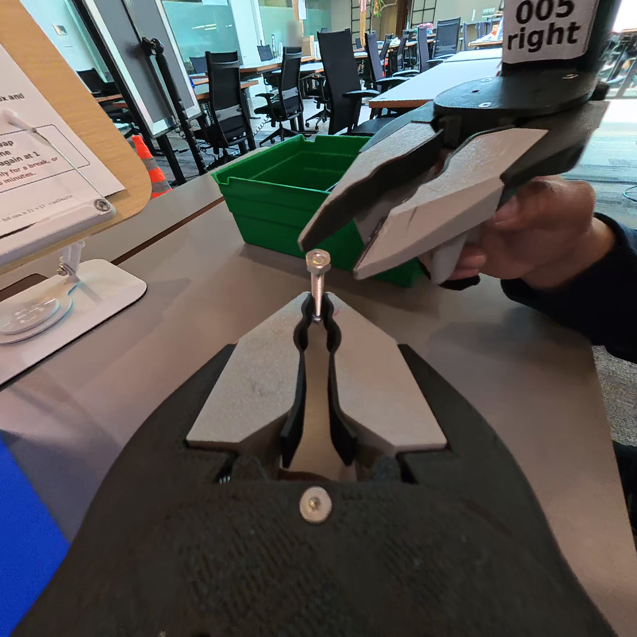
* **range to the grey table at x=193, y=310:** 32.0cm.
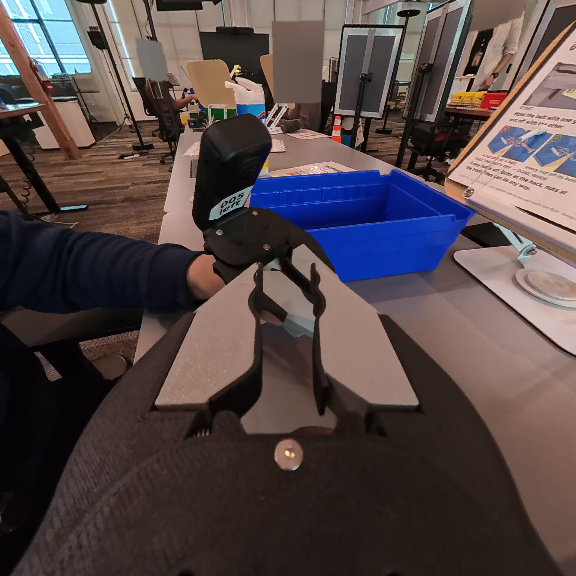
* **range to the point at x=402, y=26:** 96.5cm.
